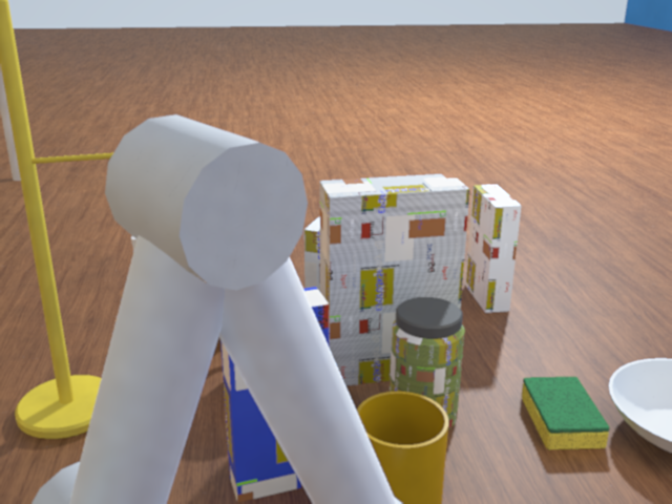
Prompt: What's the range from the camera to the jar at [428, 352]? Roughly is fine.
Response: The depth of the jar at [428, 352] is 72 cm.

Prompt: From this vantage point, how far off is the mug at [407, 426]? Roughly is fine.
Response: The z-distance from the camera to the mug at [407, 426] is 69 cm.

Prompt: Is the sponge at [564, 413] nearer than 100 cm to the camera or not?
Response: Yes.

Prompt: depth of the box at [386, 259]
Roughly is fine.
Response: The estimated depth of the box at [386, 259] from the camera is 80 cm.

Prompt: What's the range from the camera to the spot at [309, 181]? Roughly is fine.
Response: The range from the camera to the spot at [309, 181] is 161 cm.

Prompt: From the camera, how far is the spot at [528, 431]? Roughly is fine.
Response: The camera sees the spot at [528, 431] at a depth of 77 cm.

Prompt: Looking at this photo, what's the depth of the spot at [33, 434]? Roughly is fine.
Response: From the viewpoint of this photo, the spot at [33, 434] is 76 cm away.

